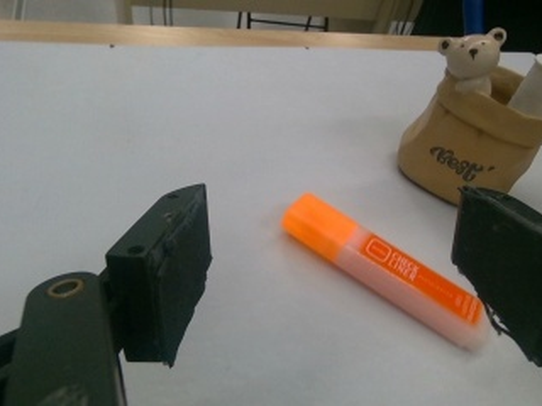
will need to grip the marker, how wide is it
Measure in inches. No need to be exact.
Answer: around 1in
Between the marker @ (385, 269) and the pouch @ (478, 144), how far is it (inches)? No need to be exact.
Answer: around 4in
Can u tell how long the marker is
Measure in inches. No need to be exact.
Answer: around 4in
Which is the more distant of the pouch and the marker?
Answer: the pouch
